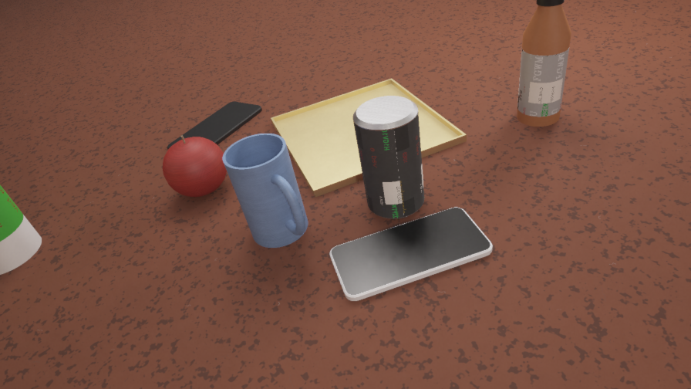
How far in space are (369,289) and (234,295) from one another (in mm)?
139

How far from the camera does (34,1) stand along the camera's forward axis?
6.620ft

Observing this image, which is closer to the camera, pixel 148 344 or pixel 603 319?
pixel 603 319

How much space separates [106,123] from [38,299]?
1.433ft

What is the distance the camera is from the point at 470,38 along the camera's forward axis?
88.3 centimetres

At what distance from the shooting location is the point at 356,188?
56.5cm

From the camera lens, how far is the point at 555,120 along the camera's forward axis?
60.5 centimetres

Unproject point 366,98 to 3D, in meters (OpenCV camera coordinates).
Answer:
(0.035, -0.157, 0.747)

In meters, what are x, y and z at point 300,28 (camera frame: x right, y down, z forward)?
(-0.109, -0.403, 1.106)

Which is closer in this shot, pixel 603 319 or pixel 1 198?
pixel 603 319

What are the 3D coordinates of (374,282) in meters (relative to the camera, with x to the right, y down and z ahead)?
(0.027, 0.084, 0.432)

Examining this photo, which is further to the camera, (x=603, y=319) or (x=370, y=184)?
(x=370, y=184)

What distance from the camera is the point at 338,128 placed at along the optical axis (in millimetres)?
684

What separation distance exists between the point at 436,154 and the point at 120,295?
407 mm

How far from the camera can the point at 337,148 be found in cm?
64.0

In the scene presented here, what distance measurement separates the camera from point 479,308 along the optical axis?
1.313ft

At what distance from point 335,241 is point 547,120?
0.330m

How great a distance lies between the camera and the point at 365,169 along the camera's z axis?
0.481m

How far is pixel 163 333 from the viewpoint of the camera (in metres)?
0.436

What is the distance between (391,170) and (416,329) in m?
0.158

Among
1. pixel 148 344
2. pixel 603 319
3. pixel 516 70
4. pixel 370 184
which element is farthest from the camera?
pixel 516 70

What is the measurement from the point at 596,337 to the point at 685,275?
0.353 feet

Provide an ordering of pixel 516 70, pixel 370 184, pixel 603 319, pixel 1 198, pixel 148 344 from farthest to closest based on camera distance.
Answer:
pixel 516 70
pixel 1 198
pixel 370 184
pixel 148 344
pixel 603 319
